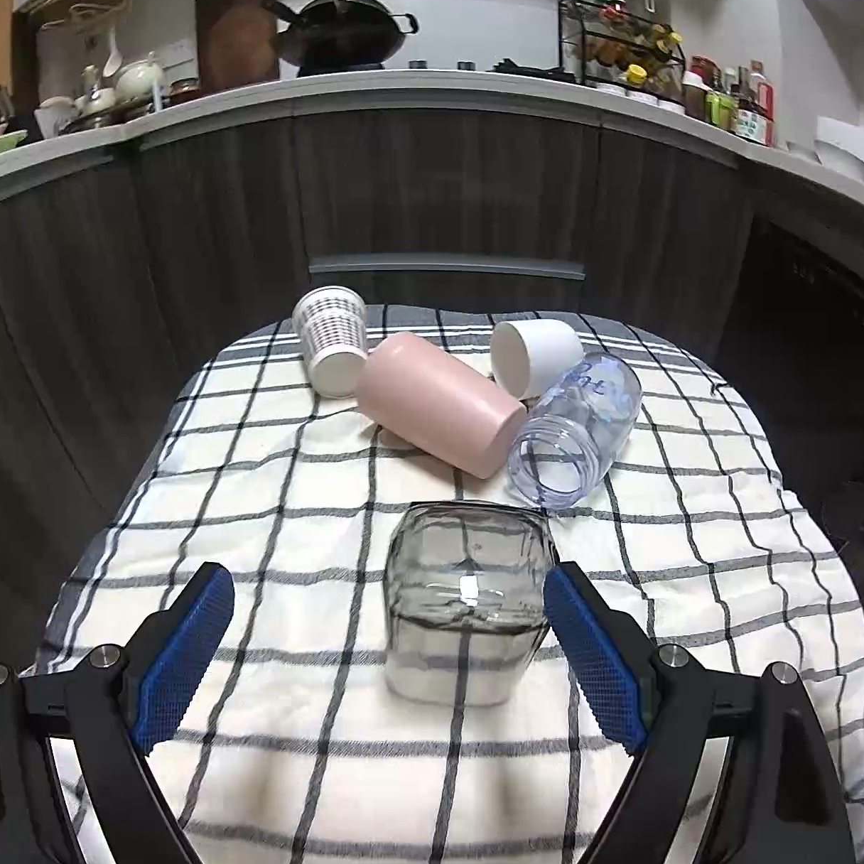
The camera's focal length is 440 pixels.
the pink cup at (419, 392) overall length ... 11.4 centimeters
range the checked cloth at (296, 774) to the pink cup at (419, 392) ... 23.9 centimeters
the pink cup at (419, 392) width across ... 6.5 centimeters
point-to-point distance the white cup at (533, 353)–the paper cup at (332, 340) ... 16.4 centimeters
